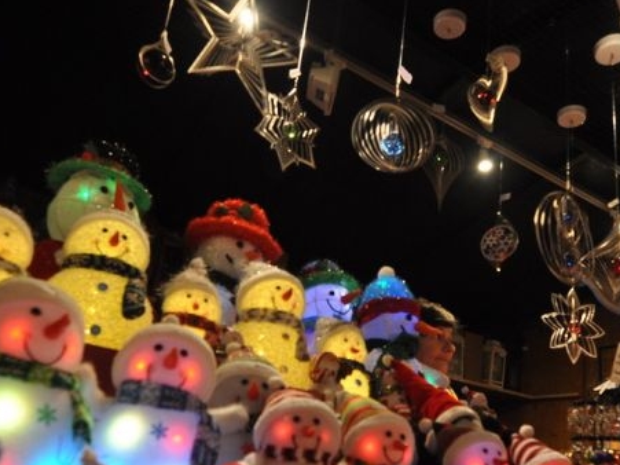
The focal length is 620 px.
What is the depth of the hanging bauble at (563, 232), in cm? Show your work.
Opposite edges: (554, 190), (574, 284)
Actual size ≈ 38.4 cm
Size in the image = sqrt((574 - 554)^2 + (284 - 190)^2) = 96 px
Depth = focal length * actual size / size in the image = 620 * 38.4 / 96 = 248.0 cm
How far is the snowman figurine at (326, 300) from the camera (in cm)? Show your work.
Opposite edges: (308, 262), (314, 351)
Actual size ≈ 30.1 cm
Size in the image = sqrt((314 - 308)^2 + (351 - 262)^2) = 89 px
Depth = focal length * actual size / size in the image = 620 * 30.1 / 89 = 209.7 cm
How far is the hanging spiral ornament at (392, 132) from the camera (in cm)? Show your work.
Opposite edges: (350, 136), (435, 136)
Actual size ≈ 26.6 cm
Size in the image = 435 - 350 = 85 px
Depth = focal length * actual size / size in the image = 620 * 26.6 / 85 = 194.0 cm
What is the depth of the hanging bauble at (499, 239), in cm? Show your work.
Opposite edges: (514, 226), (485, 260)
Actual size ≈ 17.7 cm
Size in the image = sqrt((514 - 485)^2 + (260 - 226)^2) = 45 px
Depth = focal length * actual size / size in the image = 620 * 17.7 / 45 = 243.9 cm
